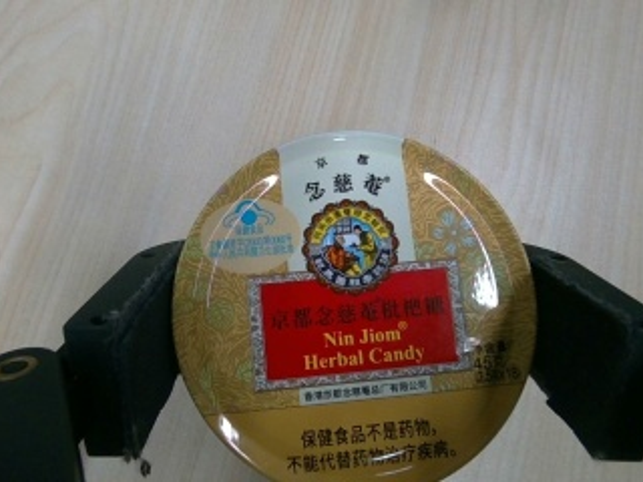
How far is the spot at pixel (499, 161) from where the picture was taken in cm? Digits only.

16.5

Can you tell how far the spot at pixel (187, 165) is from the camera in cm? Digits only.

15.5

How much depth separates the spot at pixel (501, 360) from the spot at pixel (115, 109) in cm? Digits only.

7.6

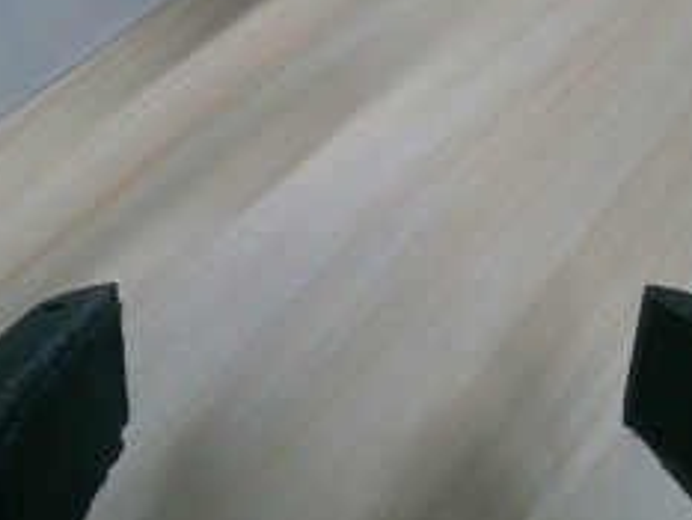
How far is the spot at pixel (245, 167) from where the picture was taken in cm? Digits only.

15.1

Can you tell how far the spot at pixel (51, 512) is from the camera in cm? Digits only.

7.0

